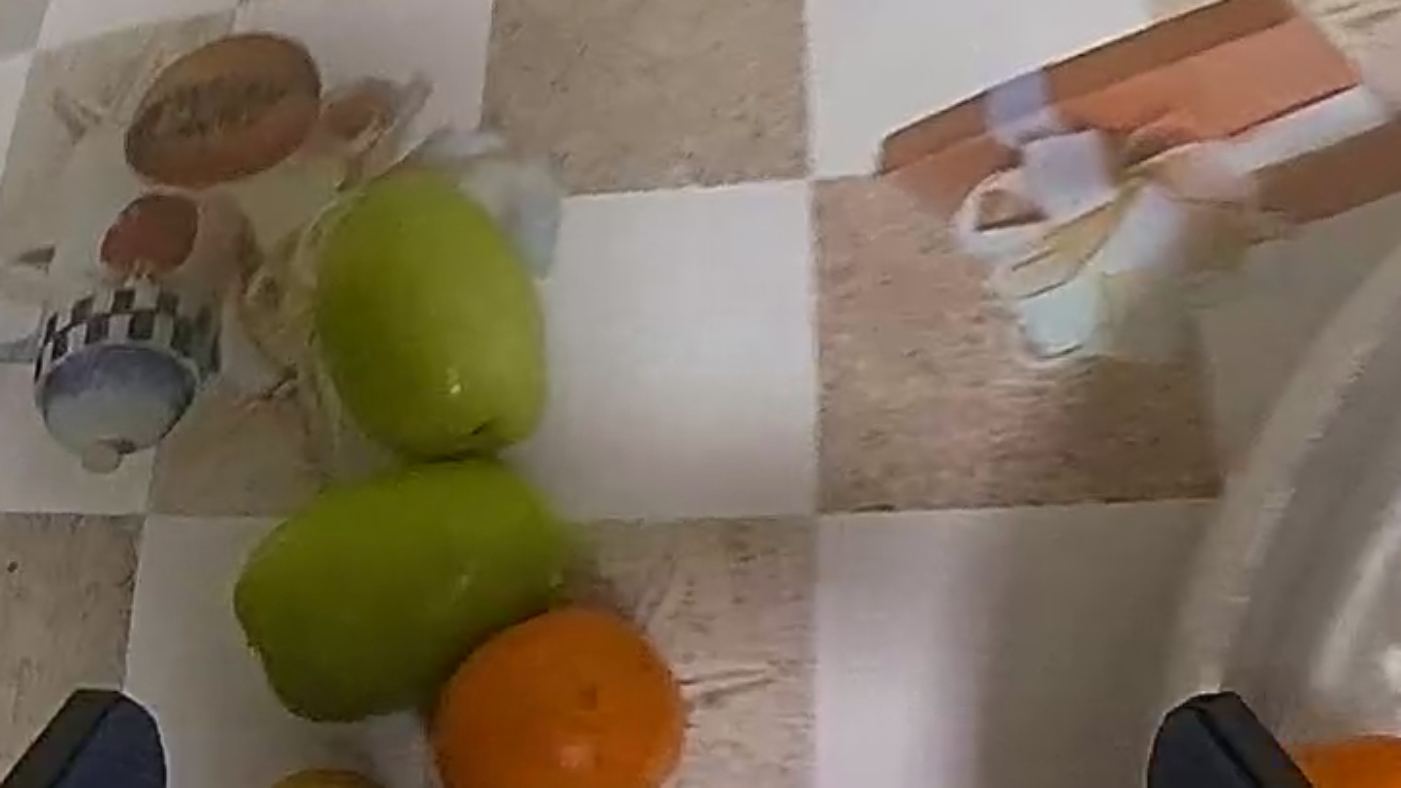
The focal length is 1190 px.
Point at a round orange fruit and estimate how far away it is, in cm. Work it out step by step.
Pixel: (560, 725)
Edge pixels: (441, 783), (668, 670)
Size in pixels = √((668 − 441)² + (783 − 670)²) = 254 px
Physical size ≈ 3.7 cm
Distance = focal length × physical size / size in pixels = 1190 × 3.7 / 254 = 17.3 cm
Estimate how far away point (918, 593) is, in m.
0.18
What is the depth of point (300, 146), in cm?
24.7
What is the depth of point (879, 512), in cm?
19.1
